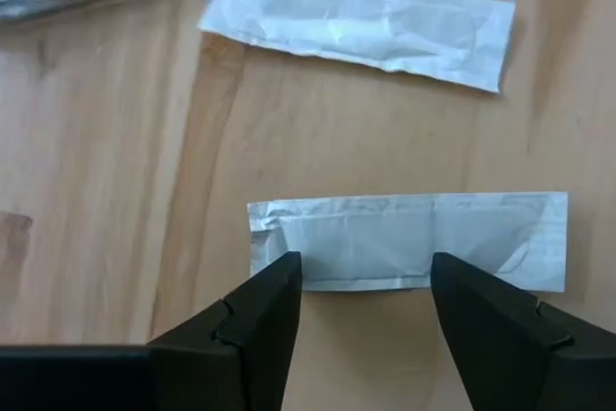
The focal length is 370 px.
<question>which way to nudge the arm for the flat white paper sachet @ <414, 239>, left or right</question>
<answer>right</answer>
